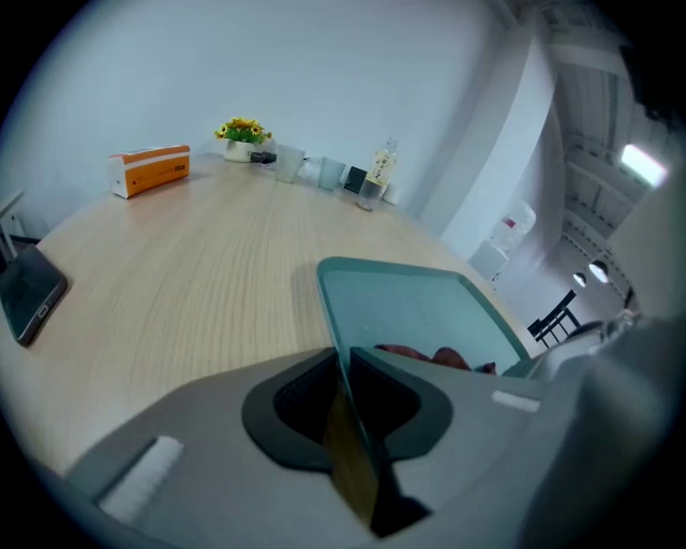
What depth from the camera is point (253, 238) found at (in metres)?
0.18

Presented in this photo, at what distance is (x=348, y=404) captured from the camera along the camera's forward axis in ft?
0.32

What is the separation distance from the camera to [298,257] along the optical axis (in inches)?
7.16

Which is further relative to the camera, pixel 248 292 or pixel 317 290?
pixel 317 290

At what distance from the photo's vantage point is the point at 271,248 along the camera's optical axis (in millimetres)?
178

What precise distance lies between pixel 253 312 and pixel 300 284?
5.2 centimetres

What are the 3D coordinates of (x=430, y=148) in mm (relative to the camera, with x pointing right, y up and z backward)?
(554, 775, -788)

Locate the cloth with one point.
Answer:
[448,358]

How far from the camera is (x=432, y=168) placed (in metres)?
0.89

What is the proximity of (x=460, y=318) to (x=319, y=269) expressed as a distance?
0.20m

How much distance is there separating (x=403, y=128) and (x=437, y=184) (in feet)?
1.59

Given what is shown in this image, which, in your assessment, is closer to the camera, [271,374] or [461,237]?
[271,374]

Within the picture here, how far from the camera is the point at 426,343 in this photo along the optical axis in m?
0.15

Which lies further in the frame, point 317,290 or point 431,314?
point 431,314

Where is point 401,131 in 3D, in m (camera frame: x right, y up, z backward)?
(0.329, 0.777, -0.692)

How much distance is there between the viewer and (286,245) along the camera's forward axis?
19.3cm

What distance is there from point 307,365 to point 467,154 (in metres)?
1.35

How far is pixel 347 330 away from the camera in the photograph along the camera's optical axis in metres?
0.14

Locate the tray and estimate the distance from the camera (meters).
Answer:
(429, 310), 0.184 meters
